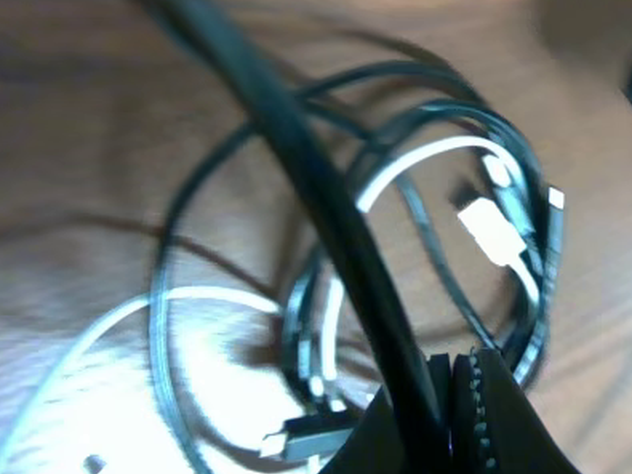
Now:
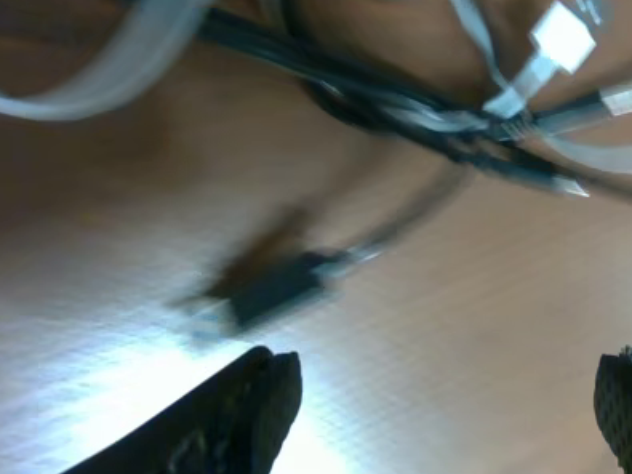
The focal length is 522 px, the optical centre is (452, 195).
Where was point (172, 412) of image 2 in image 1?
on the gripper
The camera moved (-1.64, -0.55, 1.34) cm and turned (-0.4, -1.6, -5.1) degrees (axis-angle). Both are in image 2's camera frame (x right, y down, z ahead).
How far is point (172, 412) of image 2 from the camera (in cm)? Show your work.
Match in image 1: it moves with the camera, so can't triangulate
Estimated depth ~ 6.6 cm
